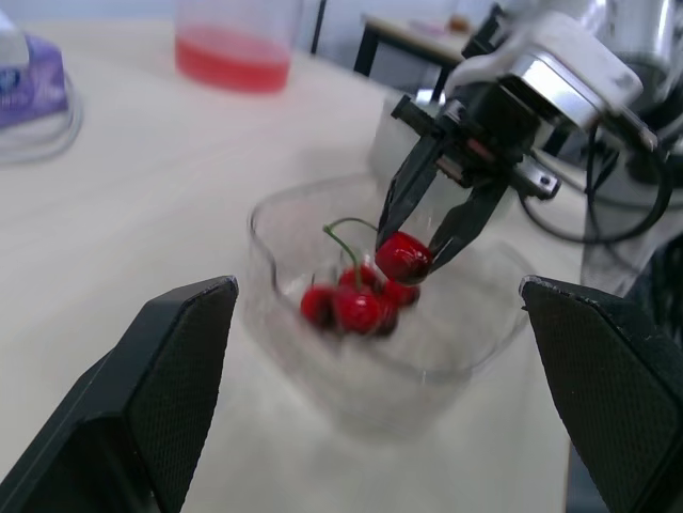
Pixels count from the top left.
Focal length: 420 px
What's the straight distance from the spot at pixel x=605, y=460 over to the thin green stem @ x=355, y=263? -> 25.0 centimeters
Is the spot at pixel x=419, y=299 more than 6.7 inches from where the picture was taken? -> yes
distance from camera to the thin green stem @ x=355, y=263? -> 31.6 centimeters
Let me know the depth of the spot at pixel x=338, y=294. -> 29.2 centimeters
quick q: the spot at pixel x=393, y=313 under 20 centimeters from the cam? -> no
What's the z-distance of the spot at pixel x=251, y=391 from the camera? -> 23.5 centimeters
